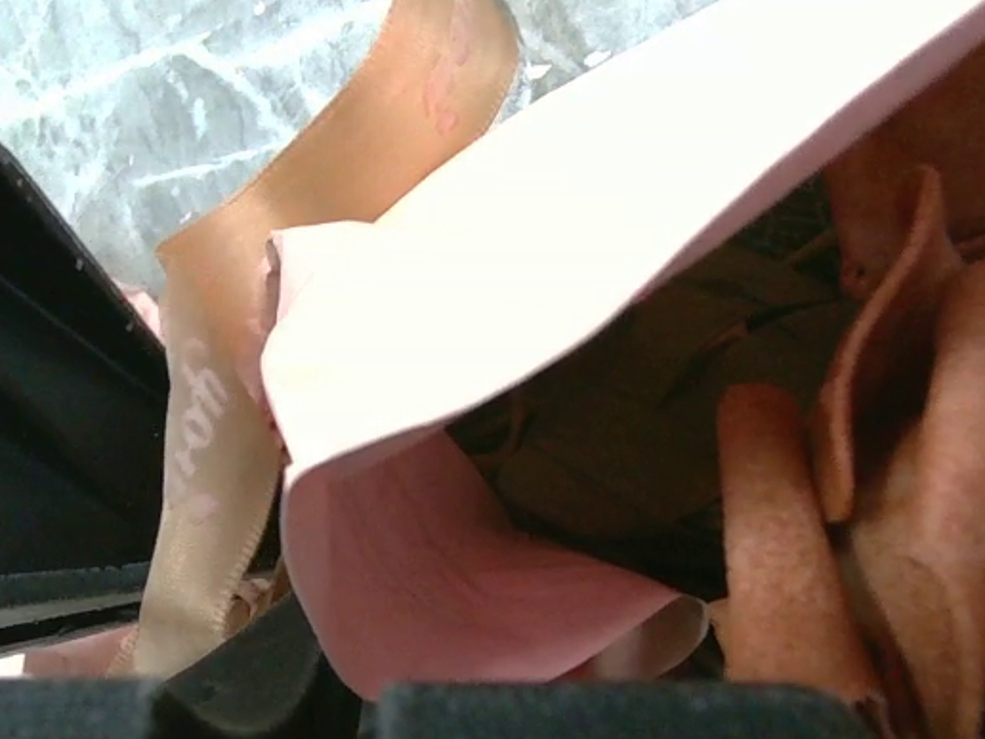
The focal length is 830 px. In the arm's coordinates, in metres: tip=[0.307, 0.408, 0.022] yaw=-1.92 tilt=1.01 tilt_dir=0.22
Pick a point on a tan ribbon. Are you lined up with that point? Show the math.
Tan ribbon: pixel (415, 105)
Where the gripper would land, going straight down: (378, 541)
Offset right in the picture: about 0.014 m
Offset up in the picture: about 0.071 m
Picture right, in the arm's axes = (cos(yaw), sin(yaw)) = (cos(-1.92), sin(-1.92)) = (-0.342, -0.940)
Picture up, in the arm's axes = (-sin(yaw), cos(yaw)) = (0.940, -0.342)
Move = offset right * picture right + offset up * picture up = 0.014 * (-0.342, -0.940) + 0.071 * (0.940, -0.342) = (0.062, -0.037) m
Goal = tip + move = (0.307, 0.408) + (0.062, -0.037) = (0.369, 0.371) m
Distance to move = sqrt(0.062^2 + (-0.037)^2) = 0.072 m
Lined up (within 0.02 m)? 0.072 >= 0.02, so no
